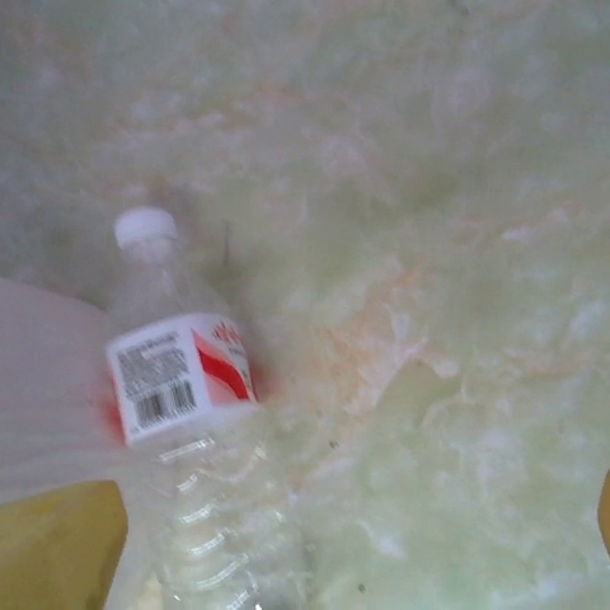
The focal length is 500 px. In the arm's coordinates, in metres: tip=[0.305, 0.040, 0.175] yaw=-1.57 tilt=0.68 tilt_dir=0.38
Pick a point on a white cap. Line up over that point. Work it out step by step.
White cap: at (145, 228)
Where the gripper would land: (454, 437)
Offset right in the picture ≈ -0.152 m
Offset up in the picture ≈ 0.112 m
Picture right, in the arm's axes = (cos(yaw), sin(yaw)) = (cos(-1.57), sin(-1.57)) = (0.001, -1.000)
Picture up, in the arm's axes = (-sin(yaw), cos(yaw)) = (1.000, 0.001)
Move = offset right × picture right + offset up × picture up = -0.152 × (0.001, -1.000) + 0.112 × (1.000, 0.001) = (0.112, 0.152) m
Target = tip + move = (0.305, 0.040) + (0.112, 0.152) = (0.417, 0.192) m
Distance to move = √(0.112² + 0.152²) = 0.189 m
Lined up to begin with (within 0.02 m)? 0.189 ≥ 0.02, so no
